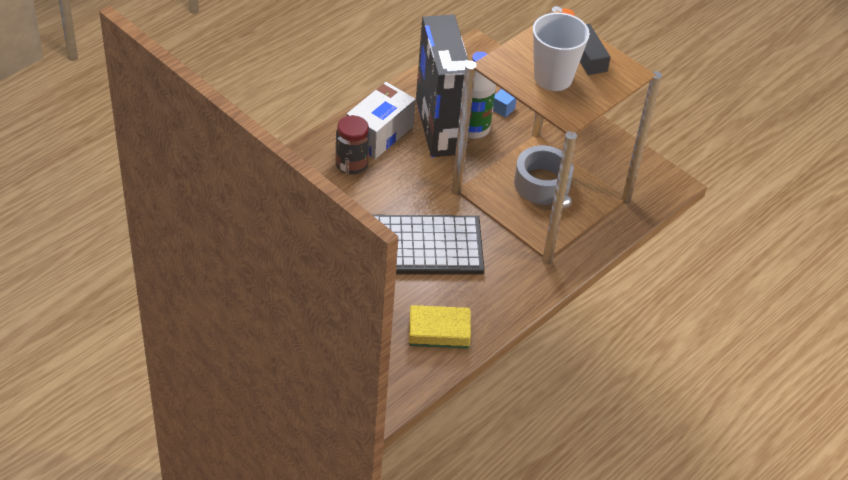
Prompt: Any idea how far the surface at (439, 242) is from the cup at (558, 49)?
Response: 0.43 metres

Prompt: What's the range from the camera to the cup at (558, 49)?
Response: 2.30 metres

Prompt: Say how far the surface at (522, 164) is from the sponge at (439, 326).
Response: 0.39 metres

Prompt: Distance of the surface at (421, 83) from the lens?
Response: 2.72 metres

